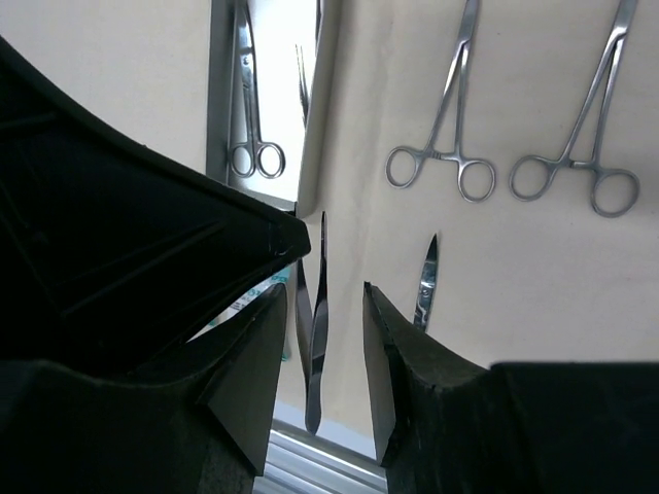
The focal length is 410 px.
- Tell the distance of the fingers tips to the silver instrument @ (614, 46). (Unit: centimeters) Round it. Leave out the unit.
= 21
